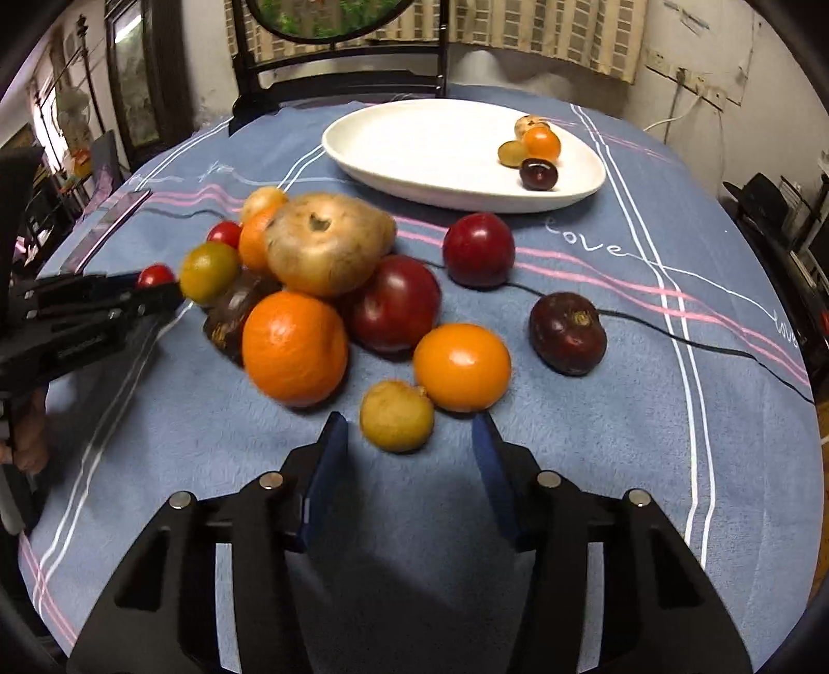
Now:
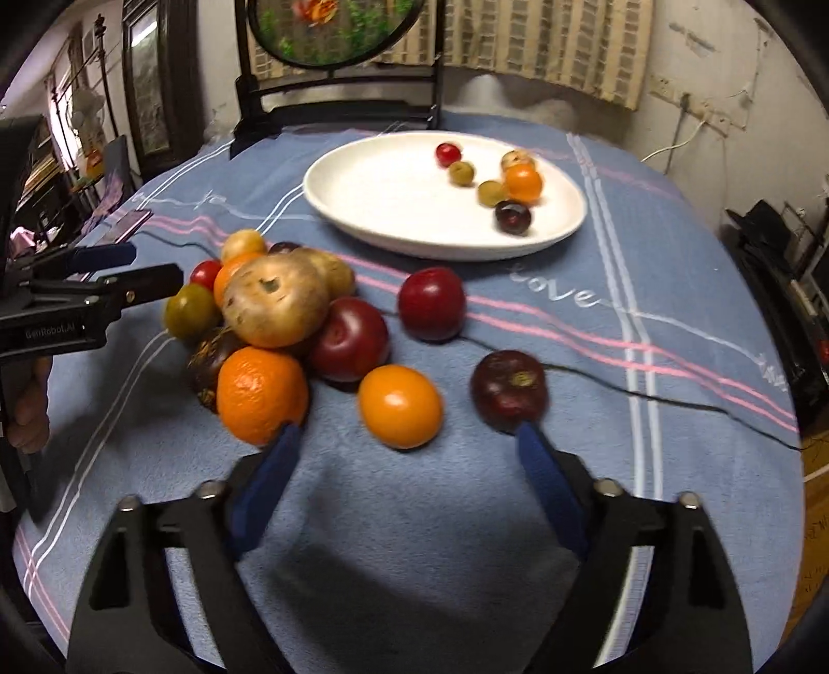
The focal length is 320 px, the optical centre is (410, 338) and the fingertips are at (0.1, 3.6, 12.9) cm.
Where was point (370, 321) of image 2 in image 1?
[416, 272]
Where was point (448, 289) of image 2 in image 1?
[495, 233]
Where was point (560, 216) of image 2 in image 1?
[582, 175]
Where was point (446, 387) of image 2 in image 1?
[504, 332]
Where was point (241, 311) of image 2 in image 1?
[285, 249]
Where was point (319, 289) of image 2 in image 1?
[374, 225]
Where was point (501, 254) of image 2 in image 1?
[536, 207]
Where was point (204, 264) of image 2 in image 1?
[222, 225]
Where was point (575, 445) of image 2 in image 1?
[632, 385]
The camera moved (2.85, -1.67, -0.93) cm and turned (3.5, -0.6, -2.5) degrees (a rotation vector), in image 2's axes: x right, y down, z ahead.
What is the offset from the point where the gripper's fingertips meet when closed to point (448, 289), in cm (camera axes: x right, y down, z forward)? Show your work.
In image 1: (495, 233)
Lens distortion: too large to triangulate
Depth by eye ≈ 16.1 cm
Right of the camera = (x − centre x) × depth / focal length = (448 − 410) × 16.1 / 320 = 1.9 cm
Down from the camera = (y − centre y) × depth / focal length = (289 − 338) × 16.1 / 320 = -2.5 cm
Offset = (right, down, depth) − fingertips = (1.9, -2.5, 16.1) − (0.1, 3.6, 12.9) = (1.8, -6.1, 3.2) cm
Is that point where the fingertips would close? no
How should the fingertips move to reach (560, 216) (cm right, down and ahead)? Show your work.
In image 1: (582, 175)
Lens distortion: too large to triangulate
Depth by eye ≈ 24.6 cm
Right of the camera ≈ 13.3 cm
Down from the camera ≈ -10.8 cm
Offset = (right, down, depth) − fingertips = (13.3, -10.8, 24.6) − (0.1, 3.6, 12.9) = (13.2, -14.4, 11.7) cm
Is that point where the fingertips would close? no
